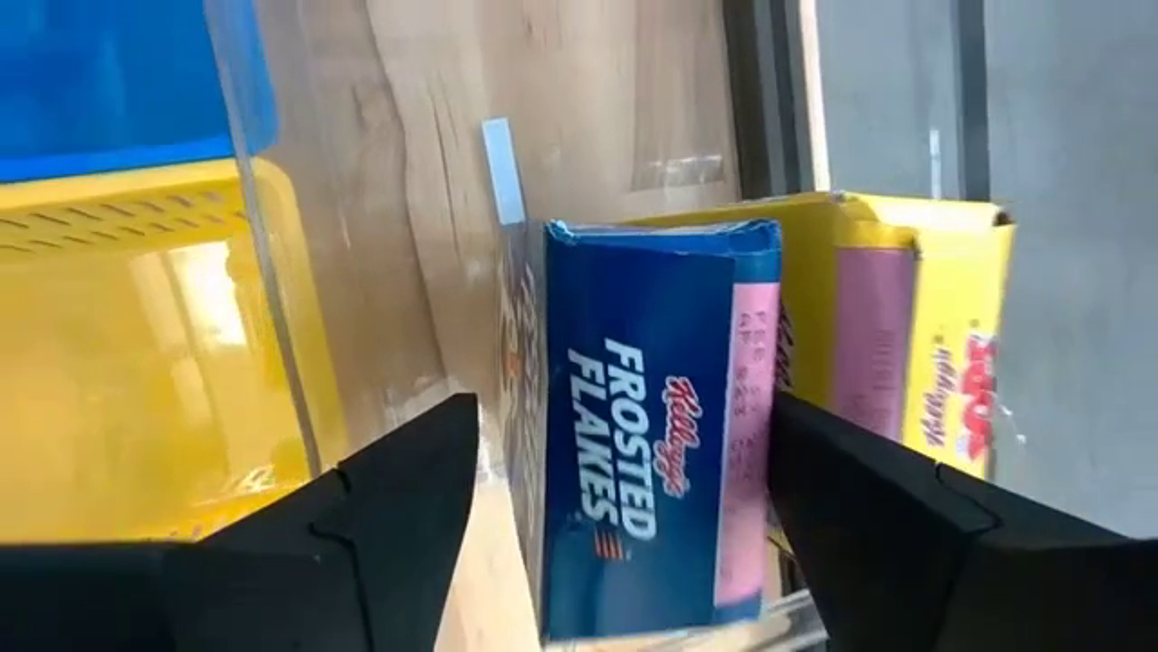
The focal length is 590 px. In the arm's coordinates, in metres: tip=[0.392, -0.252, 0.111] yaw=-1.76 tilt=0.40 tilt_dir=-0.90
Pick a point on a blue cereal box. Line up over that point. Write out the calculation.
Blue cereal box: pixel (652, 435)
Spot straight below the gripper: (630, 425)
Offset right in the picture ≈ -0.002 m
Offset up in the picture ≈ 0.002 m
Picture right, in the arm's axes = (cos(yaw), sin(yaw)) = (cos(-1.76), sin(-1.76)) = (-0.188, -0.982)
Picture up, in the arm's axes = (-sin(yaw), cos(yaw)) = (0.982, -0.188)
Move = offset right × picture right + offset up × picture up = -0.002 × (-0.188, -0.982) + 0.002 × (0.982, -0.188) = (0.002, 0.002) m
Goal = tip + move = (0.392, -0.252) + (0.002, 0.002) = (0.394, -0.250) m
Length of the move = √(0.002² + 0.002²) = 0.003 m
Already lined up (within 0.02 m)? 0.003 < 0.02, so yes
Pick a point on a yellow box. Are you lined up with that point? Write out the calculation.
Yellow box: pixel (905, 345)
Spot straight below the gripper: (630, 425)
Offset right in the picture ≈ 0.045 m
Offset up in the picture ≈ 0.015 m
Picture right, in the arm's axes = (cos(yaw), sin(yaw)) = (cos(-1.76), sin(-1.76)) = (-0.188, -0.982)
Picture up, in the arm's axes = (-sin(yaw), cos(yaw)) = (0.982, -0.188)
Move = offset right × picture right + offset up × picture up = 0.045 × (-0.188, -0.982) + 0.015 × (0.982, -0.188) = (0.006, -0.047) m
Goal = tip + move = (0.392, -0.252) + (0.006, -0.047) = (0.398, -0.299) m
Length of the move = √(0.006² + (-0.047)²) = 0.047 m
Lined up (within 0.02 m)? 0.047 ≥ 0.02, so no
